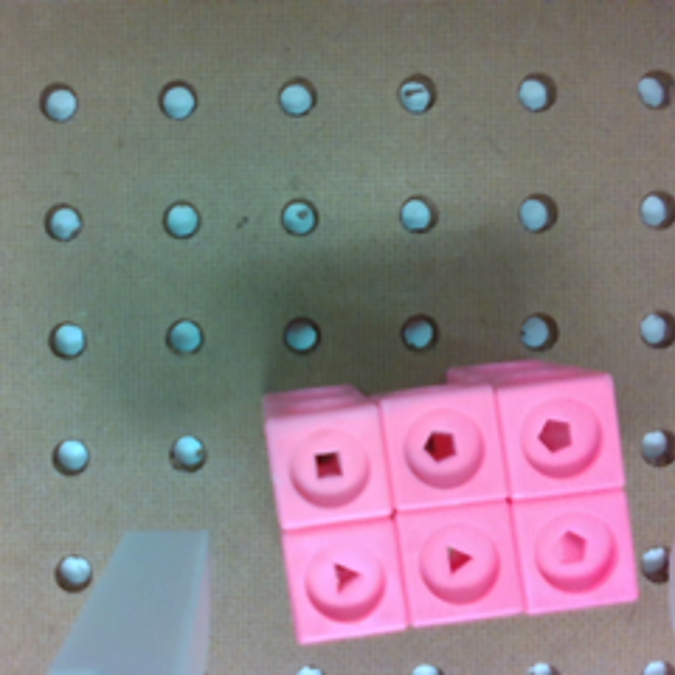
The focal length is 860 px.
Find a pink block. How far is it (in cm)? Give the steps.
Position in the image: (457, 549)
Endpoints: (402, 571), (516, 555)
Apparent size = √((516 - 402)² + (571 - 555)²) = 115 px
True size ≈ 1.9 cm
Distance from the camera = focal length · true size / apparent size = 860 · 1.9 / 115 = 14.2 cm
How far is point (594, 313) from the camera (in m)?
0.184
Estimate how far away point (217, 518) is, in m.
0.187
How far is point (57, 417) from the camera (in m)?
0.186
